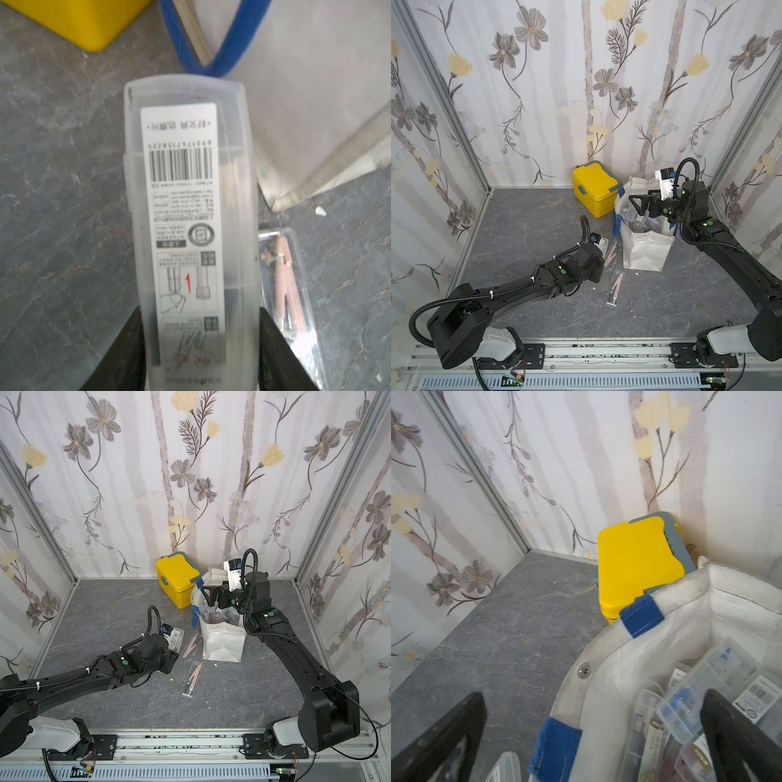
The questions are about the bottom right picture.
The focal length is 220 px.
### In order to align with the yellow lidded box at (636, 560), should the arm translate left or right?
Right.

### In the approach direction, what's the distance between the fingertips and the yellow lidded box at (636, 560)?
30.1 centimeters.

